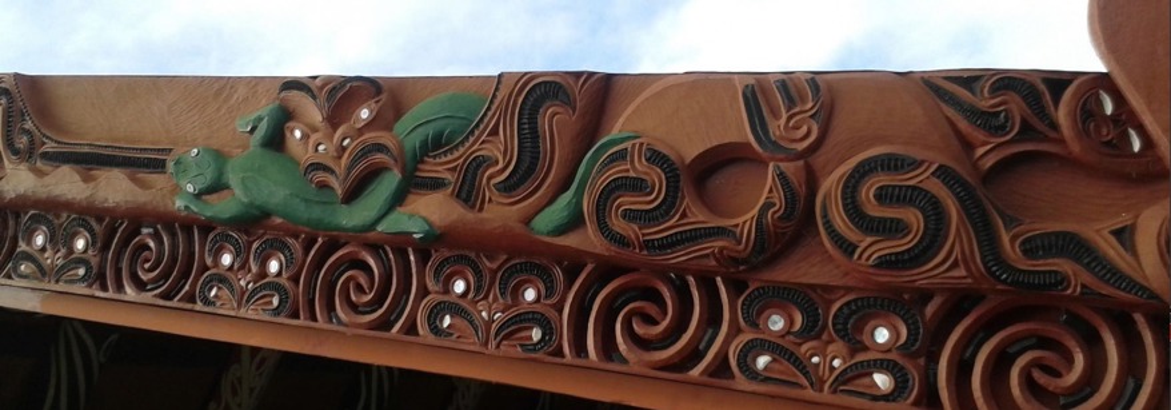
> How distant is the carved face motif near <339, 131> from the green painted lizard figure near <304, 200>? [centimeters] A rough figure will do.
That's roughly 17cm.
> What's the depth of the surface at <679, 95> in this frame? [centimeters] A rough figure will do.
I'd estimate 319cm.
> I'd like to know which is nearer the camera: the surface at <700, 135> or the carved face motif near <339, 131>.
The surface at <700, 135> sits closer.
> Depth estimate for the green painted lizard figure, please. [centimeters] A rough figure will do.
Roughly 362cm from the viewpoint.
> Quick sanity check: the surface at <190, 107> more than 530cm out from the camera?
No
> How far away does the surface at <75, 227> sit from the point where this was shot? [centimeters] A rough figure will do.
It's about 413cm away.
